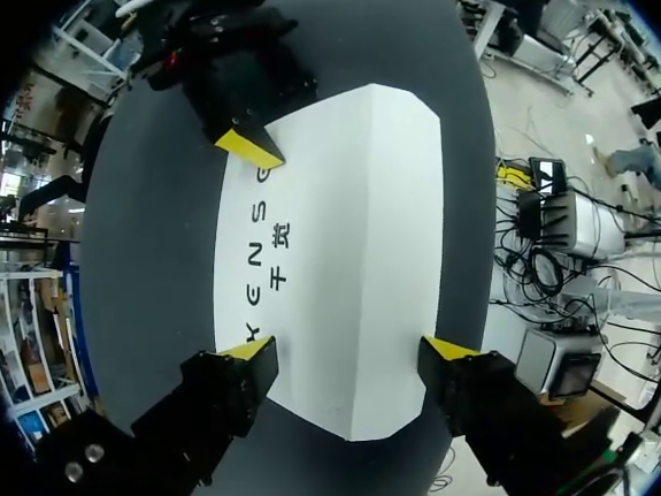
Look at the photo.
### what is distance of the lid located at 350,350 to the camera
No need to be exact. Spell it out.
Ten centimetres.

### Of the surface at 322,235 and the surface at 522,131, which is a longer way from the camera?
The surface at 522,131.

### How far back from the lens is the surface at 259,88? No need to be exact. Spell it out.
Twenty-three centimetres.

### Which is closer to the camera if you compare the surface at 178,213 and the surface at 315,416?
The surface at 315,416.

### How much distance separates the camera from the surface at 261,201? No need to be exact. Spell it out.
Fourteen centimetres.

### How much distance separates the camera from the surface at 327,174? No need to be exact. Spell it out.
Twelve centimetres.

### Measure the straight-line distance from the lid located at 350,350 to the surface at 259,88. No need to be exact. Spell it out.
Twenty-nine centimetres.

